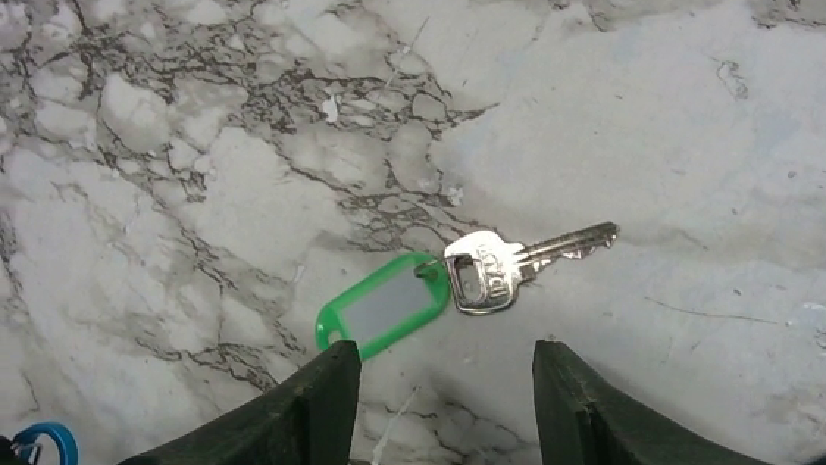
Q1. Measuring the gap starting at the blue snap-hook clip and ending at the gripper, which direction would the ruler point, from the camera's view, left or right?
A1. right

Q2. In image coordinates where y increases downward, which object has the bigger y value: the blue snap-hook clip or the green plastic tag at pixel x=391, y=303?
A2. the blue snap-hook clip

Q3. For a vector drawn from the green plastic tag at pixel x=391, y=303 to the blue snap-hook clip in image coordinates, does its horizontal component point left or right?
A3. left

